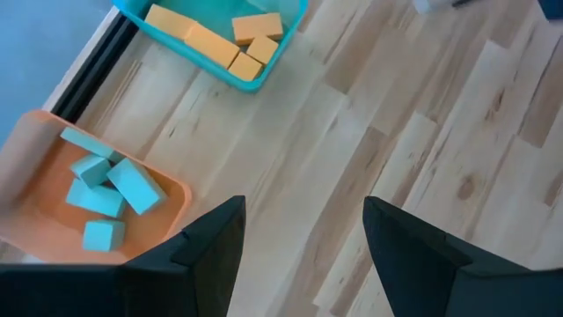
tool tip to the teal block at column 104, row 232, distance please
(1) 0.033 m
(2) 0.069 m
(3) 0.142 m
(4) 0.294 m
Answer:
(4)
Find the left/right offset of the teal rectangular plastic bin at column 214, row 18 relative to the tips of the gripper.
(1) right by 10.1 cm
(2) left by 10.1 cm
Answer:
(2)
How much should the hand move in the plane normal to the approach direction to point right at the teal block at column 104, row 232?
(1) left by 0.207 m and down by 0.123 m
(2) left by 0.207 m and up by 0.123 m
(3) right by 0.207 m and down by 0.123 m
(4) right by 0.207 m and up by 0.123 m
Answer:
(1)
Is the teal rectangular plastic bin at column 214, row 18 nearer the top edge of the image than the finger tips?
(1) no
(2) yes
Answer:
(2)
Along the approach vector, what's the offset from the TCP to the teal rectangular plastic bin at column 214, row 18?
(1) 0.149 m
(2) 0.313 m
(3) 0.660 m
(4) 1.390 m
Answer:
(2)
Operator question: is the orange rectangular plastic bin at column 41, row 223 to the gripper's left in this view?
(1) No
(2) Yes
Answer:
(2)
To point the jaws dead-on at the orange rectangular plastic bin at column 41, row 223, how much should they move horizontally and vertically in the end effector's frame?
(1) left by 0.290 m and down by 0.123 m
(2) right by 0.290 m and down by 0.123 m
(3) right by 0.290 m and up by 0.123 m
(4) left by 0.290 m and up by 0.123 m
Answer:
(1)
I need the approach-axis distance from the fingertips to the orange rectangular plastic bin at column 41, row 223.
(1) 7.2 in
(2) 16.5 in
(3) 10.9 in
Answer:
(1)
